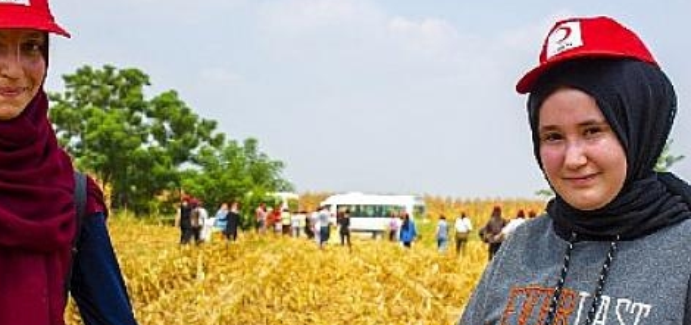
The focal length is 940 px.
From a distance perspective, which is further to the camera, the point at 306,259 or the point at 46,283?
the point at 306,259

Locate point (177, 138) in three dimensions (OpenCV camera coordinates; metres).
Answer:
(-10.05, -1.40, 55.87)

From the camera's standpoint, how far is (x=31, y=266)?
2052 millimetres

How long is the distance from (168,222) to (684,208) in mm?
48443

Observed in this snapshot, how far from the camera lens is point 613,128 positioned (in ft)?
7.08

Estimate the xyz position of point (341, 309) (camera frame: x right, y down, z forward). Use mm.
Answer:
(-45, 1761, 11186)

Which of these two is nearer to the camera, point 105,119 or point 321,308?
point 321,308

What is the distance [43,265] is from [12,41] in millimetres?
500

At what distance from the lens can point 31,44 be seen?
2122mm

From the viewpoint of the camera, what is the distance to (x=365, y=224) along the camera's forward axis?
53.6 m

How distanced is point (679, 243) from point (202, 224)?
20843 mm

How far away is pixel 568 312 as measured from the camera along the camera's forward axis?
87.2 inches

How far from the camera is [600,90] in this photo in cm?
216

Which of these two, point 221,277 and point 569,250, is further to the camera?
point 221,277

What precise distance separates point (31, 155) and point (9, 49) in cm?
24

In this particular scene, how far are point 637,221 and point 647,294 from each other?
187mm

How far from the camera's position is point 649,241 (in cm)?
220

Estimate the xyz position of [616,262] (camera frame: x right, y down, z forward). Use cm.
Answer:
(64, 24, 222)

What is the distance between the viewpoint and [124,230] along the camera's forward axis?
27654mm

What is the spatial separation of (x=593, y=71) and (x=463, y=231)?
23.3 m

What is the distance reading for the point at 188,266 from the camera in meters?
15.1

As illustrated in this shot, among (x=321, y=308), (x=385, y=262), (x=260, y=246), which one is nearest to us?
(x=321, y=308)

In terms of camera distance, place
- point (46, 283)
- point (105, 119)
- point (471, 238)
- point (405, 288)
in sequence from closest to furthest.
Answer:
1. point (46, 283)
2. point (405, 288)
3. point (471, 238)
4. point (105, 119)
